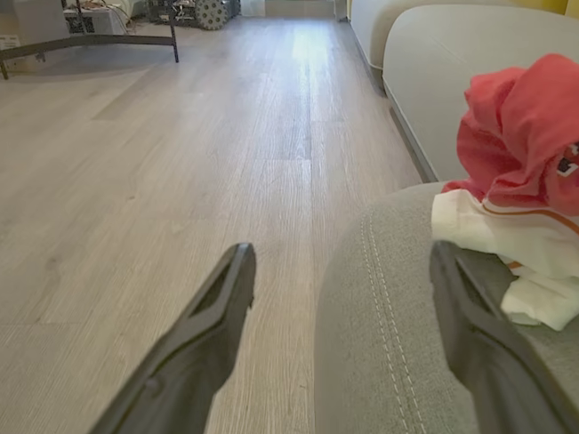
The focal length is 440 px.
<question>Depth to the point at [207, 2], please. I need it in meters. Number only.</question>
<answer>2.869</answer>
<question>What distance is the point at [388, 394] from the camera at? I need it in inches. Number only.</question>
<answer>9.2</answer>
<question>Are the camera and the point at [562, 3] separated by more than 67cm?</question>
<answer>yes</answer>
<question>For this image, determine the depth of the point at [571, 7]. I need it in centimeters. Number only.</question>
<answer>130.6</answer>
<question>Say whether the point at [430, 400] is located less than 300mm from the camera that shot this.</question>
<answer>yes</answer>
